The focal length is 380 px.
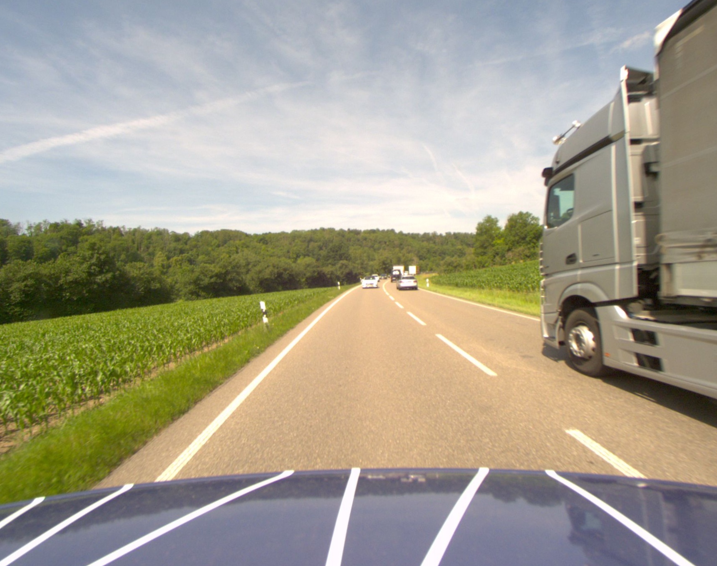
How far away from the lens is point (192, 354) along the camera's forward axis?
11.1 meters

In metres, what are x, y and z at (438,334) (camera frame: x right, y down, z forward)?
(2.19, 1.40, 10.38)

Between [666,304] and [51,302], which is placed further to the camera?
[51,302]

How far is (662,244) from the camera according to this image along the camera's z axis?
3.89 meters

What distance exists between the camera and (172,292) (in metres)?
75.5

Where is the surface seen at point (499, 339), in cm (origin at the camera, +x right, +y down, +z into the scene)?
(346, 139, 938)

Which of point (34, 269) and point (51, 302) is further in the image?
point (51, 302)

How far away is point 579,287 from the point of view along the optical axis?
55.0 ft

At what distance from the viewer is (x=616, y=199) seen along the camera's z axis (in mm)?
4704

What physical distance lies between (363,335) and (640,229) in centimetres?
729

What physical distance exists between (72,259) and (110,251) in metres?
6.02

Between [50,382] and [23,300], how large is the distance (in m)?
62.9

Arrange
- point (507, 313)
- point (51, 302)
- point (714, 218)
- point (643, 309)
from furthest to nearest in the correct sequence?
point (51, 302) > point (507, 313) > point (643, 309) > point (714, 218)

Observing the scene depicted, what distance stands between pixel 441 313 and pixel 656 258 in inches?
462

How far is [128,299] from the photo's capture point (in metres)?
67.4

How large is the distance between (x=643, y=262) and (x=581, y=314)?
8.09 meters

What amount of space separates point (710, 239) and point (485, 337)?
6502mm

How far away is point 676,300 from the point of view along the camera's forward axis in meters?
3.72

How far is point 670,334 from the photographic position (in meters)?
4.54

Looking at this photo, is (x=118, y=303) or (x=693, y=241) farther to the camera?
(x=118, y=303)

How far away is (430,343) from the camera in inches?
356

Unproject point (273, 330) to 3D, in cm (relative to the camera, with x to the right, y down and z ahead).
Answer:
(-268, 148, 1181)

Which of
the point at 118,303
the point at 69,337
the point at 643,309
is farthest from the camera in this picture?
the point at 118,303
